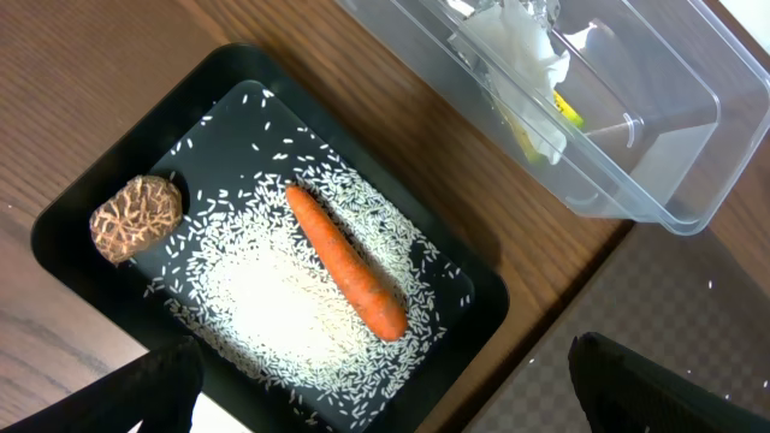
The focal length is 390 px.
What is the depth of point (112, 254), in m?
0.254
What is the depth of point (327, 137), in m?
0.295
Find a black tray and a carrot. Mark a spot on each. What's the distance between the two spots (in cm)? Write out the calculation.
Black tray: pixel (108, 284), depth ~ 26.6 cm
Carrot: pixel (373, 301), depth ~ 27.7 cm
Difference in the image plane ~ 18.2 cm
Depth difference = 27.7 - 26.6 = 1.1 cm
Total distance = sqrt(difference in the image plane**2 + depth difference**2) = sqrt(18.2**2 + 1.1**2) = 18.2 cm
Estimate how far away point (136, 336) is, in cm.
24.6
